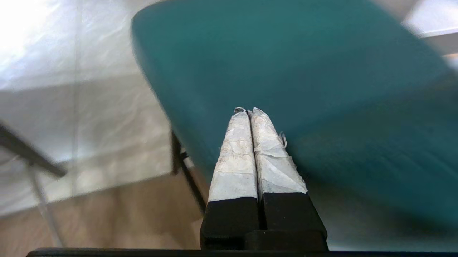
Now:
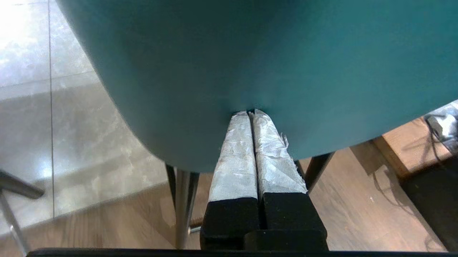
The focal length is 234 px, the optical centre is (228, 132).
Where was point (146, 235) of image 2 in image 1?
[156, 218]
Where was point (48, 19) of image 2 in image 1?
[78, 17]
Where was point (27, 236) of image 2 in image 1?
[50, 211]
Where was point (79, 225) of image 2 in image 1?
[96, 205]
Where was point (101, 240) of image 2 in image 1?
[115, 220]
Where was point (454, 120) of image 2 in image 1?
out of view
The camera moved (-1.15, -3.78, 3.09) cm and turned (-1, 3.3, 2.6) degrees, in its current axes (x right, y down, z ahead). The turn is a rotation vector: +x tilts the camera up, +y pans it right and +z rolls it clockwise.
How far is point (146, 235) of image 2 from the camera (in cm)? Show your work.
Match in image 1: (156, 218)
Lens distortion: small
With the camera's turn undone = (156, 218) rotated by (1, -3.3, -2.6) degrees = (145, 219)
Shift in y = 219 - 235 = -16 px
Pixels from centre = 219 - 132 = 87 px
Depth = (focal length × move down - pixels from centre × move ahead) / shift = (234 × (-3.78) - 87 × 3.09) / (-16) = (-884.52 - 268.83) / (-16) = -1153.35 / (-16) = 72.1 cm
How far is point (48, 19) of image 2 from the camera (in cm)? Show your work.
Match in image 1: (78, 17)
Lens distortion: small
With the camera's turn undone = (78, 17) rotated by (1, -3.3, -2.6) degrees = (51, 15)
Shift in y = 15 - 19 = -4 px, too small to triangulate
Estimated depth ≈ 117.9 cm
